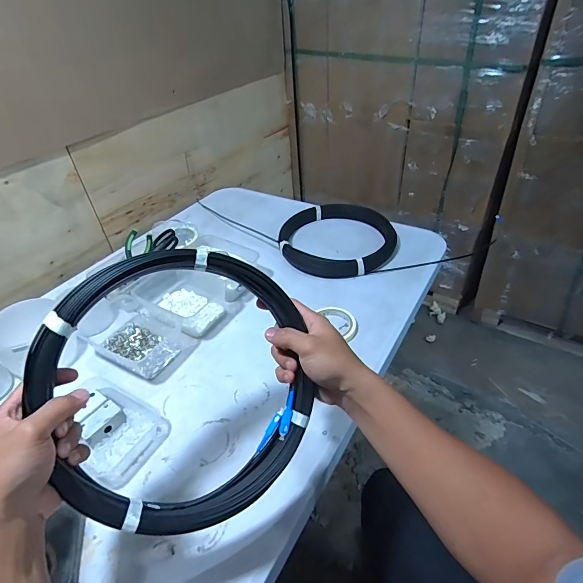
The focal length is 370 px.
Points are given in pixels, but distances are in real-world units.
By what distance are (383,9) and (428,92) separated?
0.291 m

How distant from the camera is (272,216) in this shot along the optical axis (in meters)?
1.010

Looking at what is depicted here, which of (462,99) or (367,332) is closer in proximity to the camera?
(367,332)

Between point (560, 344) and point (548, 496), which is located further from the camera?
point (560, 344)

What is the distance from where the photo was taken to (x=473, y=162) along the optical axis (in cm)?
129.0

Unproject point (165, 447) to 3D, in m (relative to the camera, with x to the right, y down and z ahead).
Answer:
(-0.190, 0.235, 0.553)

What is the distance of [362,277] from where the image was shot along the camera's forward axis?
2.648 ft

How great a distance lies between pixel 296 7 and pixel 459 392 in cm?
152.7

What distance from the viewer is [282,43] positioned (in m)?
1.431

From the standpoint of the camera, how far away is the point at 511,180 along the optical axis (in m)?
1.243

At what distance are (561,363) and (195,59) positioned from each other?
1.648 metres

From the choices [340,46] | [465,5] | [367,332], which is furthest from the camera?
[340,46]

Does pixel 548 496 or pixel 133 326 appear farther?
pixel 548 496

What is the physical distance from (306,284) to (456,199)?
87.0cm

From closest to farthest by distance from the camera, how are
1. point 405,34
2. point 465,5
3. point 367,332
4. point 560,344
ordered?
point 367,332 → point 465,5 → point 405,34 → point 560,344

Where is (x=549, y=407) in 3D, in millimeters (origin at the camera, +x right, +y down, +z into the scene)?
(892, 403, 1275)

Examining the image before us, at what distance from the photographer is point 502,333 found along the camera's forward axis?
1580mm

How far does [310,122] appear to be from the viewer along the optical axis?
5.126 feet

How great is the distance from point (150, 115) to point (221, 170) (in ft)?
1.146

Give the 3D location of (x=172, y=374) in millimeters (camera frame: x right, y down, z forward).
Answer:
(-213, 148, 658)

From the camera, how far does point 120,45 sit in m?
0.928

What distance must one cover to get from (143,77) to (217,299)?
2.268 ft

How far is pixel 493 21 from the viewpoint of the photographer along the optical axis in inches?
41.52
